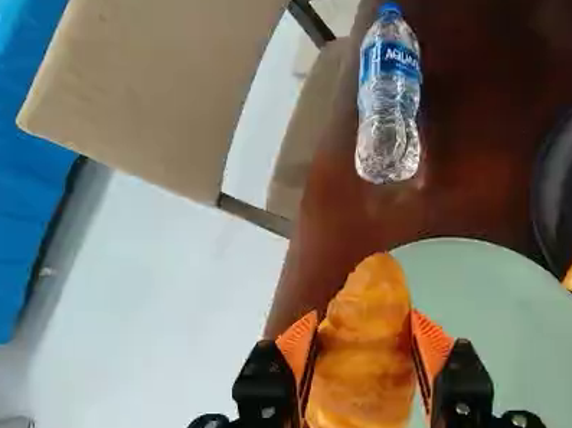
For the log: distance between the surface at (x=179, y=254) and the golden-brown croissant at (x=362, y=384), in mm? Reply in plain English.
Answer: About 1453 mm.
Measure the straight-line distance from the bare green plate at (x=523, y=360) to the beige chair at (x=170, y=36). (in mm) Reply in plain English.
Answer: The distance is about 680 mm.
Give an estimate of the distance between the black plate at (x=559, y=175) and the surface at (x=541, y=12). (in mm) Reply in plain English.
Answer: About 191 mm.
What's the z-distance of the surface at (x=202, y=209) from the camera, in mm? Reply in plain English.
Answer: Somewhere near 1527 mm.
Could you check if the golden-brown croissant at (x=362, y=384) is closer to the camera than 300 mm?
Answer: Yes.
